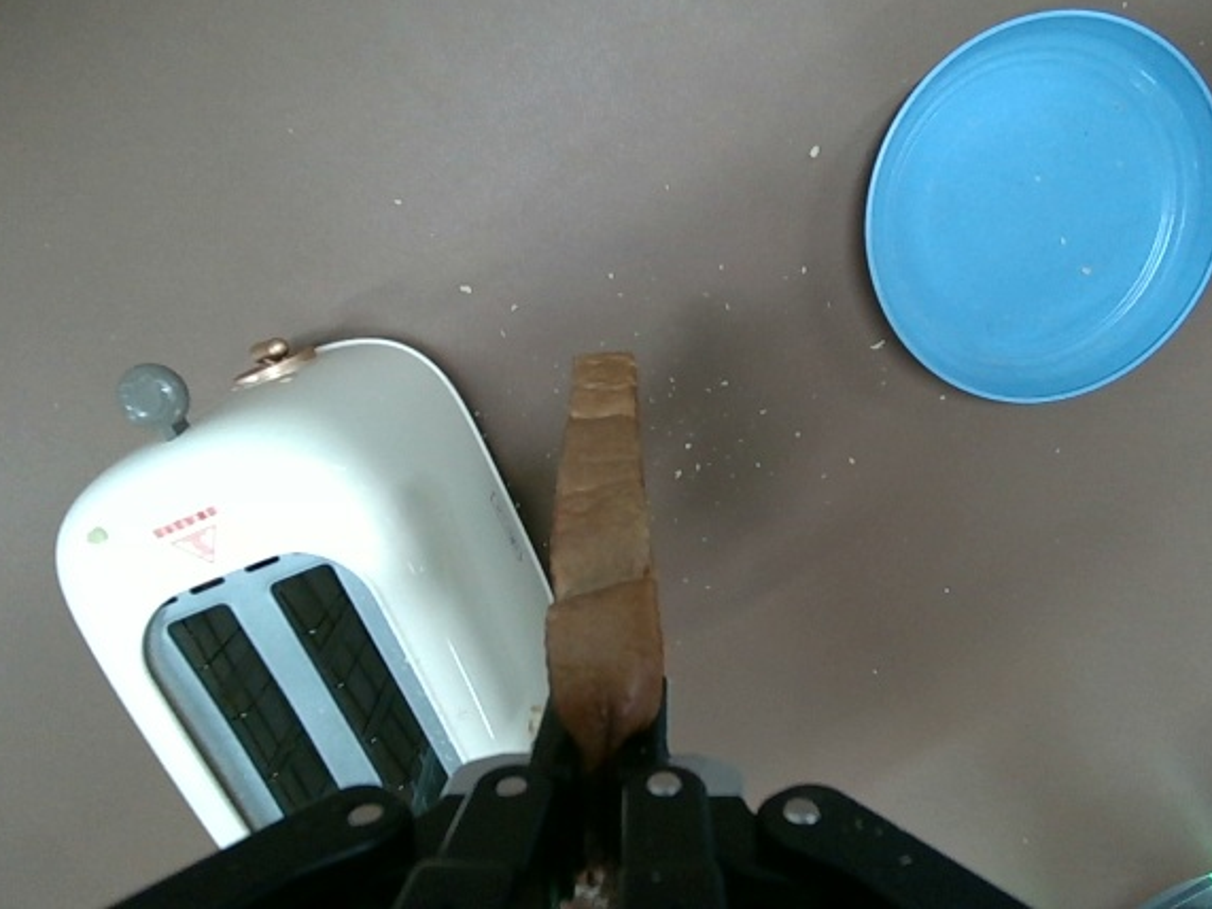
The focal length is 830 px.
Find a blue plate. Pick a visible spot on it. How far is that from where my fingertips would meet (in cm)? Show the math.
Where the fingertips would meet: at (607, 719), depth ≈ 16.4 cm
Blue plate: at (1049, 192), depth ≈ 44.1 cm
Forward = object depth − fingertip depth = 44.1 − 16.4 = 27.7 cm
Right of the fingertips ≈ 22.1 cm
Down from the fingertips ≈ -17.8 cm
Straight-line distance = √(forward² + right² + down²) = √(27.7² + 22.1² + (-17.8)²) = 39.7 cm
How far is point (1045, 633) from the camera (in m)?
0.517
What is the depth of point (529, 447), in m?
0.459
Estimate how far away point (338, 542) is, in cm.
29.4
